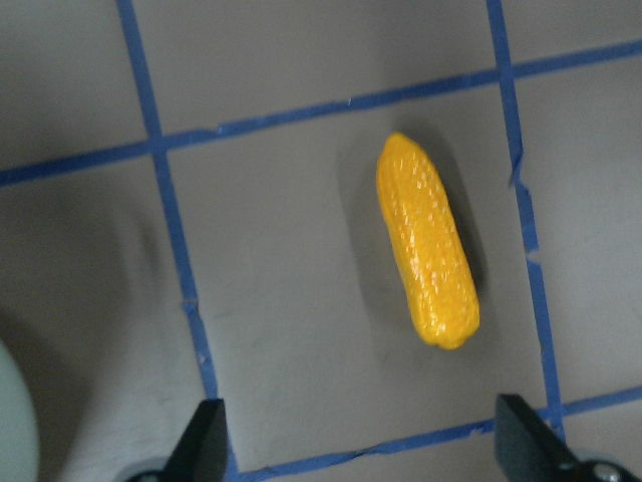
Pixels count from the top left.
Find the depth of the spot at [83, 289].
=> about 0.310 m
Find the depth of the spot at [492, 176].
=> about 0.314 m
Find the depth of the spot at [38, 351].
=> about 0.313 m
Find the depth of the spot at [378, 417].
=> about 0.328 m
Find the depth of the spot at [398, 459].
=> about 0.332 m
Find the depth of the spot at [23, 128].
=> about 0.297 m
